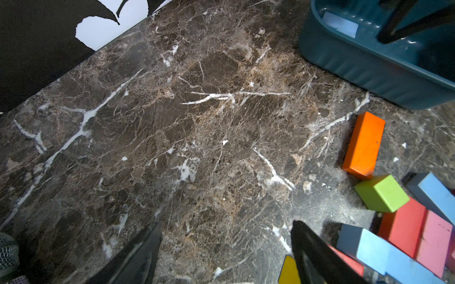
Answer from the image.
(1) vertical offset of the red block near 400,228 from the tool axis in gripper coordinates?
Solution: It's 8.2 cm down.
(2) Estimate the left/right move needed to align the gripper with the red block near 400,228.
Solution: Should be 20.4 cm right.
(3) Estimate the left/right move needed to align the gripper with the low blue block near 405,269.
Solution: Should be 19.5 cm right.
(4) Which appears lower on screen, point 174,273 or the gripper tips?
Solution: Point 174,273 is lower in the picture.
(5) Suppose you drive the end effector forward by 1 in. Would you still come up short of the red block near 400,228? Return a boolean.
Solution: True
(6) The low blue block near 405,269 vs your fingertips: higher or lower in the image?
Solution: In the image, the low blue block near 405,269 appears lower than the fingertips.
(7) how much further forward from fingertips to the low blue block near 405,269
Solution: Around 3.0 cm to go.
